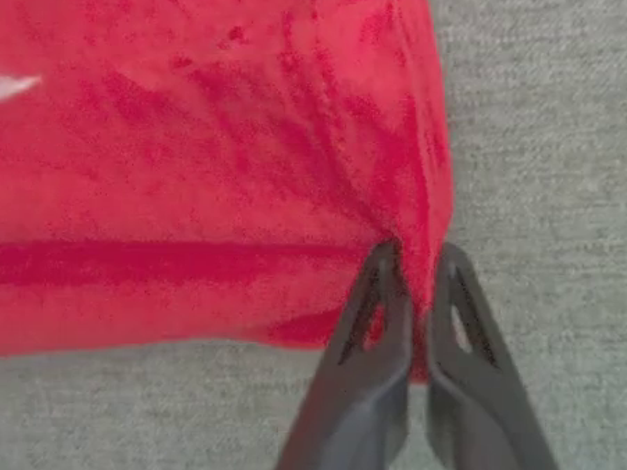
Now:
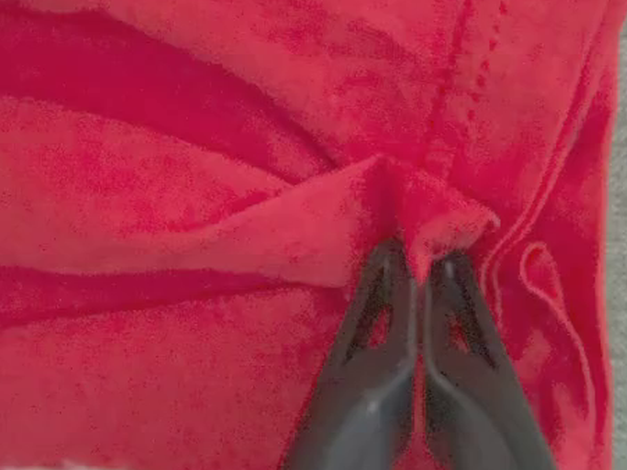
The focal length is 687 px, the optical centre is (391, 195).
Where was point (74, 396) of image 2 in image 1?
out of view
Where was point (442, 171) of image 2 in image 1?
out of view
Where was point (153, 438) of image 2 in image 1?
[45, 45]
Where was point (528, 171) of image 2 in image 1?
out of view
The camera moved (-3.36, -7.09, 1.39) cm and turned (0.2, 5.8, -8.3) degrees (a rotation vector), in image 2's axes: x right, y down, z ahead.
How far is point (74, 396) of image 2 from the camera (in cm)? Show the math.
Same point in image 1: out of view, so can't triangulate
Depth by eye ≈ 10.0 cm
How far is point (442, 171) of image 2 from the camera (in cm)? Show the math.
Same point in image 1: out of view, so can't triangulate
Depth by eye ≈ 9.8 cm
